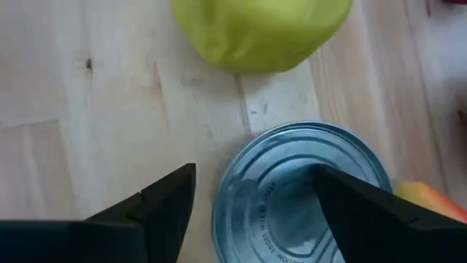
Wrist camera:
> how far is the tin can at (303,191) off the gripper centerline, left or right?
Right by 0.8in
